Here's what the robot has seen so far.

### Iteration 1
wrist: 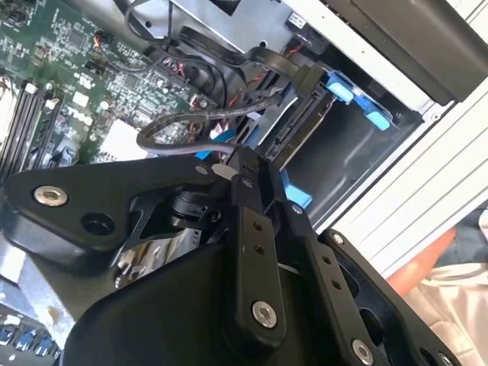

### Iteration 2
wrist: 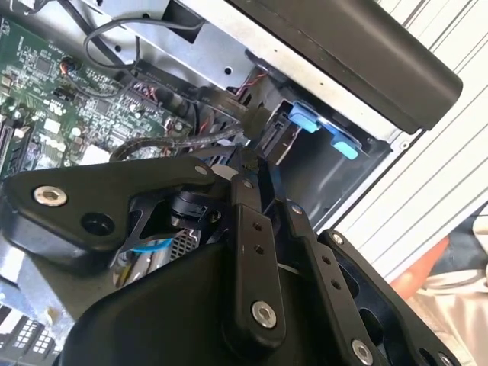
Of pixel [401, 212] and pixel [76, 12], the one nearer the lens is pixel [76, 12].
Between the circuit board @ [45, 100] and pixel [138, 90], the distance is 9.1cm.
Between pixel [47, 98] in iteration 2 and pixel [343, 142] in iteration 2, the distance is 27.5cm.
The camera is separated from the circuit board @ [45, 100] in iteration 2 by 28.6cm.
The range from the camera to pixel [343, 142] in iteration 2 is 17.1cm.
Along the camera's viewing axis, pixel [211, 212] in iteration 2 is 11.3cm out.
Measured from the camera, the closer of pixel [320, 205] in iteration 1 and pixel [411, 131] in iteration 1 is pixel [411, 131] in iteration 1.
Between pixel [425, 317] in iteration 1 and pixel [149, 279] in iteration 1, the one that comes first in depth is pixel [149, 279] in iteration 1.
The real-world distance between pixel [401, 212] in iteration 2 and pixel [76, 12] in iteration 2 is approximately 43.0cm.
